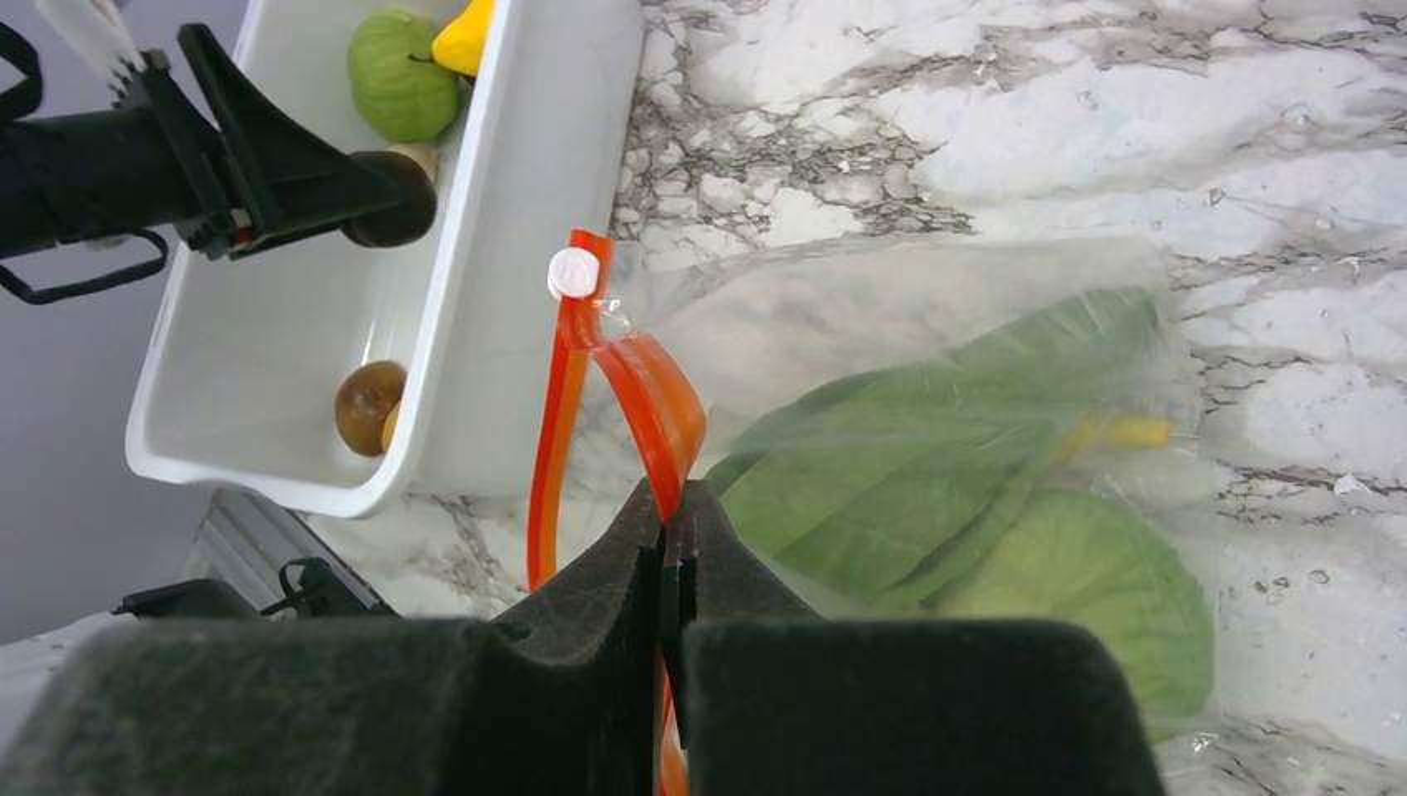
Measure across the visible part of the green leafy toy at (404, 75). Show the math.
Real size ≈ 7.3 cm
Edge pixels: (353, 98), (434, 63)
Apparent size = √((434 − 353)² + (98 − 63)²) = 88 px
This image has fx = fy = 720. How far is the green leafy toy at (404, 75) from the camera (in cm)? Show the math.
Depth = focal length × real size ÷ apparent size = 720 × 7.3 ÷ 88 = 59.7 cm
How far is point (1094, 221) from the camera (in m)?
0.343
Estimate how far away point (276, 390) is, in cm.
56.4
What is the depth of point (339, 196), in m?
0.396
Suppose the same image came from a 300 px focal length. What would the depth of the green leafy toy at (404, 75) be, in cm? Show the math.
Depth = focal length × real size ÷ apparent size = 300 × 7.3 ÷ 88 = 24.9 cm
